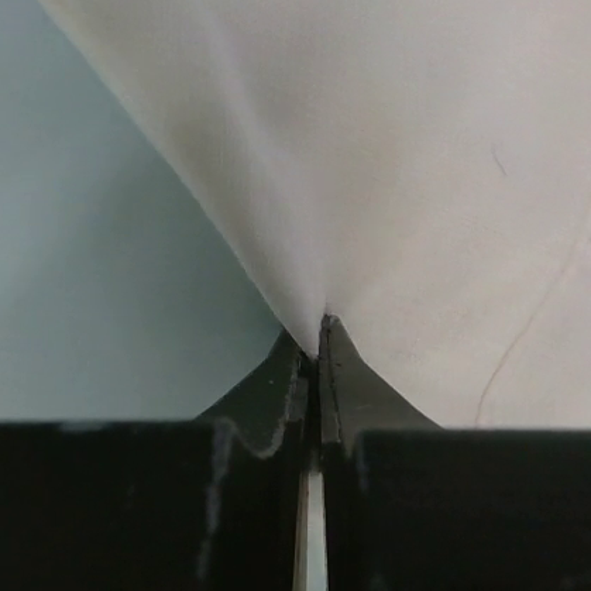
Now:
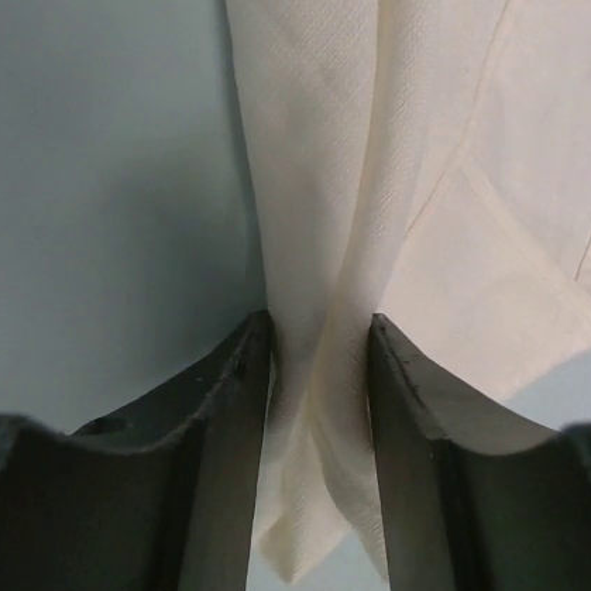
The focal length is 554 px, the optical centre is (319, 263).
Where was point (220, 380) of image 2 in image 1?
on the gripper
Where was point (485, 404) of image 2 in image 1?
on the gripper
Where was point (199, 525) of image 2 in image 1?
on the gripper
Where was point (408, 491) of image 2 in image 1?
on the gripper
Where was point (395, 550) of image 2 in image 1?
on the gripper
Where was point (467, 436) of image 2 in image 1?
on the gripper
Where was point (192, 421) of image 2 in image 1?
on the gripper
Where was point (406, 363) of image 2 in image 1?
on the gripper
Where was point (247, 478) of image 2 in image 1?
on the gripper
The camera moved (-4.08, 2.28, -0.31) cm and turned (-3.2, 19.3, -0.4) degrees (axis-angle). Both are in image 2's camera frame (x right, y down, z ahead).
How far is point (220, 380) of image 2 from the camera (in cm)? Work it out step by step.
Same point in image 1: it moves with the camera, so can't triangulate
Depth ≈ 9.7 cm
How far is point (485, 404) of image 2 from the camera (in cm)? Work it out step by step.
Same point in image 1: it moves with the camera, so can't triangulate
Depth ≈ 8.7 cm
